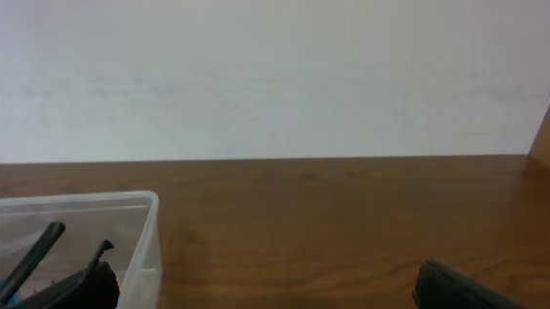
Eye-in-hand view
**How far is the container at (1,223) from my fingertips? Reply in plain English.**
That's about 34.9 centimeters.

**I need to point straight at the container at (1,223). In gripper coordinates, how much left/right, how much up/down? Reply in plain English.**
The gripper should go 27.0 centimeters to the left and 10.8 centimeters down.

